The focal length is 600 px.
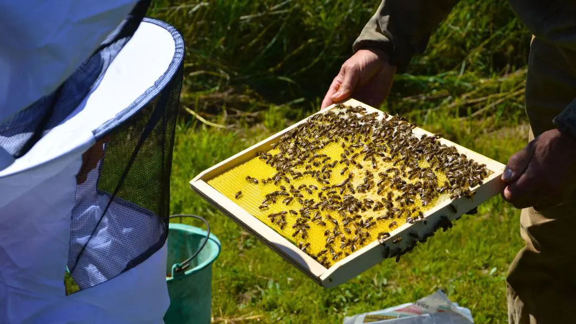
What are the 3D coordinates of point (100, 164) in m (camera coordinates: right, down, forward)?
(-0.49, 0.01, 1.58)

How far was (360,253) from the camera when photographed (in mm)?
1769

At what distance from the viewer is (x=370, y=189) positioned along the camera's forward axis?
207 cm

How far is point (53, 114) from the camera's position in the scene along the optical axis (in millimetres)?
1616

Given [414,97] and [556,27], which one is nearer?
[556,27]

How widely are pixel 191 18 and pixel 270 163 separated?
280 centimetres

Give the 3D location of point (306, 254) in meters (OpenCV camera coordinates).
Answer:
(0.06, 0.28, 1.82)

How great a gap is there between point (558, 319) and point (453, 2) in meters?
1.46

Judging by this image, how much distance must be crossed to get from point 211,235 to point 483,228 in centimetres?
167

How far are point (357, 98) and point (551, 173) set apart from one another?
3.37 ft

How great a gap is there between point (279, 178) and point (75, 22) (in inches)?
38.2

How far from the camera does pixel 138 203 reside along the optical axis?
1.73m

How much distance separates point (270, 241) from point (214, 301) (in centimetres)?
135

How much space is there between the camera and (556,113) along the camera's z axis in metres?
2.34

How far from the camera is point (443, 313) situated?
8.75ft

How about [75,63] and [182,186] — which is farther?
[182,186]

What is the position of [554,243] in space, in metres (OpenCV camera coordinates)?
(1.08, 0.33, 2.46)

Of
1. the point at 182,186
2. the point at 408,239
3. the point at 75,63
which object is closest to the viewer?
the point at 75,63

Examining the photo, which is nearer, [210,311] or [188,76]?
[210,311]

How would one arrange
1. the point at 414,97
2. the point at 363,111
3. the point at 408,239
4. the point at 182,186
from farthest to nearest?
the point at 414,97 → the point at 182,186 → the point at 363,111 → the point at 408,239

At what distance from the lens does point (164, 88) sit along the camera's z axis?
63.1 inches

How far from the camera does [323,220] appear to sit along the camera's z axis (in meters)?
1.97

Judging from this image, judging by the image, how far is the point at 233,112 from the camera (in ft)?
15.4
